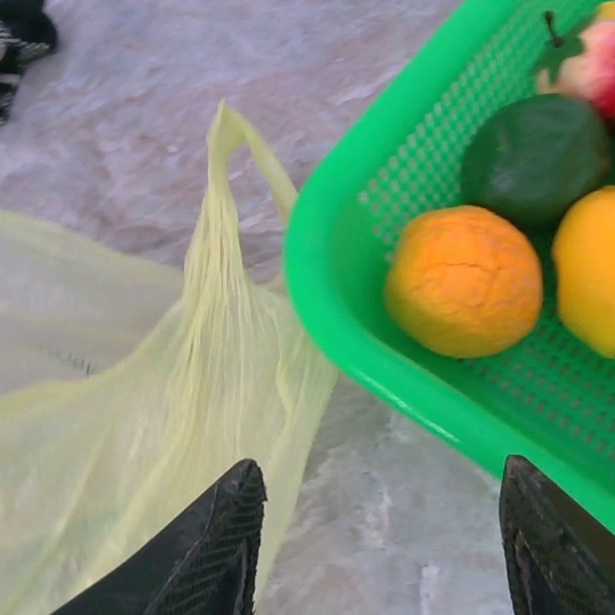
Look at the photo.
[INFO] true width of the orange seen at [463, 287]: 6.9 centimeters.
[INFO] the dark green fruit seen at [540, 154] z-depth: 24.9 centimeters.
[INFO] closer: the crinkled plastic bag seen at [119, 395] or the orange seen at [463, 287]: The orange.
